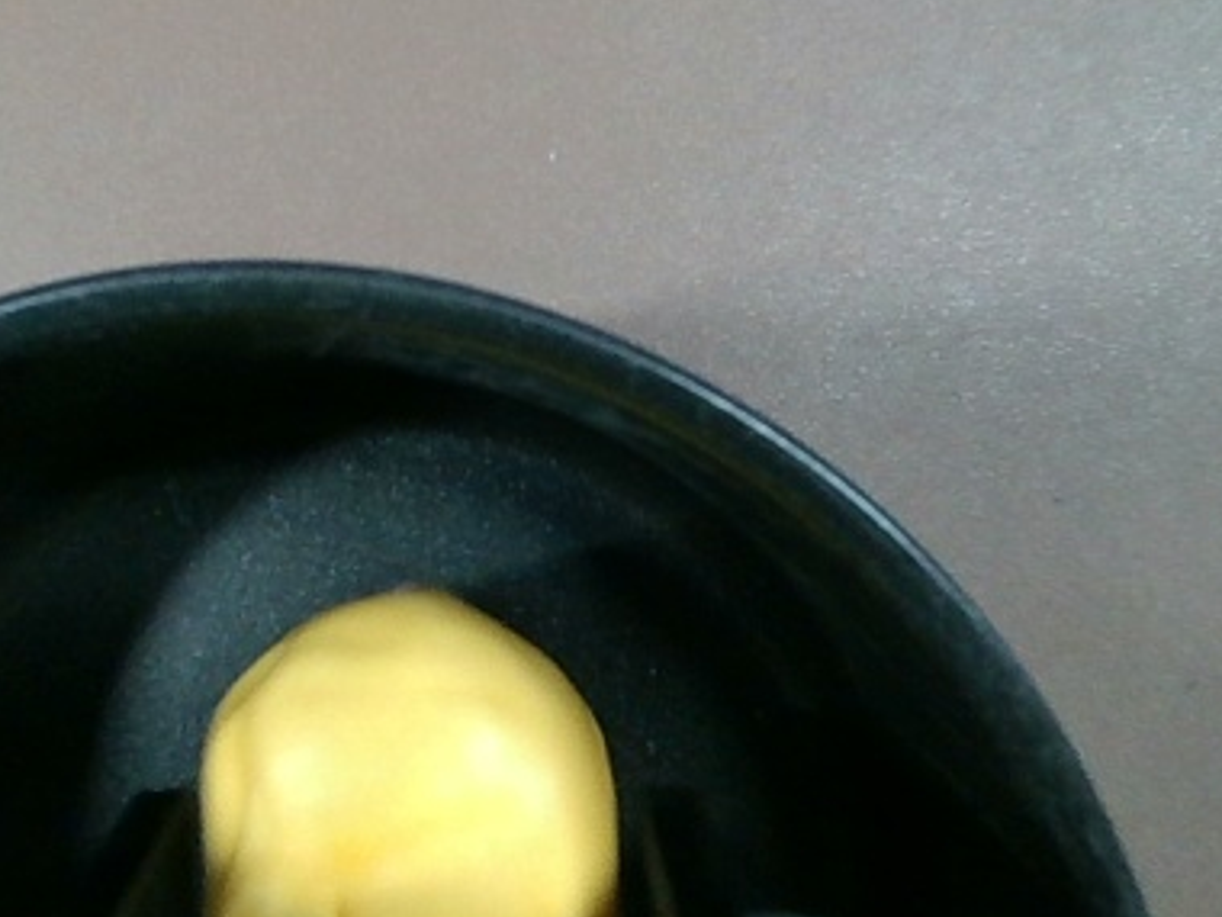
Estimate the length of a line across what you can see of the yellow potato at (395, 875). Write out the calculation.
Physical span ~ 4.8 cm
Edge pixels: (200, 875), (619, 875)
Span in the image = 619 - 200 = 419 px
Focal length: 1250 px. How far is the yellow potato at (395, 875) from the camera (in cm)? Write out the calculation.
Depth = focal length * physical span / span in the image = 1250 * 4.8 / 419 = 14.3 cm
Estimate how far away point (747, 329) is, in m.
0.20
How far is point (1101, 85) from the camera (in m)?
0.20
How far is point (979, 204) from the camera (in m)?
0.20
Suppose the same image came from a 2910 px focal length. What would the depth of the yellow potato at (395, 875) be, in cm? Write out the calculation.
Depth = focal length * physical span / span in the image = 2910 * 4.8 / 419 = 33.3 cm
